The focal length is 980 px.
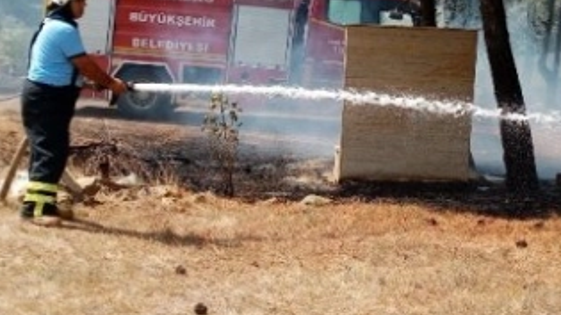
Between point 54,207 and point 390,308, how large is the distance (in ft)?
8.91

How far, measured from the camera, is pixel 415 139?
9.54 meters

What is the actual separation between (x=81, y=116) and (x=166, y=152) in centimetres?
557

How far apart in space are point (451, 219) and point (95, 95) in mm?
11292

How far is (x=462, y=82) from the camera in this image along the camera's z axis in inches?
372

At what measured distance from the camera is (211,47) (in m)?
17.8

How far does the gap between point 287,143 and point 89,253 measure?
9556 mm

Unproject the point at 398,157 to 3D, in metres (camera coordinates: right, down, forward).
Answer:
(1.15, 0.00, 9.57)

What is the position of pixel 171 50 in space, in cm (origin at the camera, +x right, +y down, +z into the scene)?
(-192, -190, 1762)

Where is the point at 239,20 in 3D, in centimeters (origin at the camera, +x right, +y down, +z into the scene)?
(-74, -249, 1789)

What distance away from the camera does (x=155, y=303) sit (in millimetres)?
5019

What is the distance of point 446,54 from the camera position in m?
9.47

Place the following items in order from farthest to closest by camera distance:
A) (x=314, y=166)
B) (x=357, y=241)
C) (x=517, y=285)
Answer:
(x=314, y=166)
(x=357, y=241)
(x=517, y=285)

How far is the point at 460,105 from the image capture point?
935 cm

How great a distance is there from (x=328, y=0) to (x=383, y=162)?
914cm

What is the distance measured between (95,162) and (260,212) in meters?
2.49

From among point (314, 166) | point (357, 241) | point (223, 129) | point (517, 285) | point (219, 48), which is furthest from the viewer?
point (219, 48)

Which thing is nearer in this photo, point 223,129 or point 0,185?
point 0,185

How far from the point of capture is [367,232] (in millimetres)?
7059

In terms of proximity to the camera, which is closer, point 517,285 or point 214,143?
point 517,285

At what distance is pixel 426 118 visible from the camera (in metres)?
9.53

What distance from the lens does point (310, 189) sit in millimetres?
9796

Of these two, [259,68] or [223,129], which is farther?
[259,68]
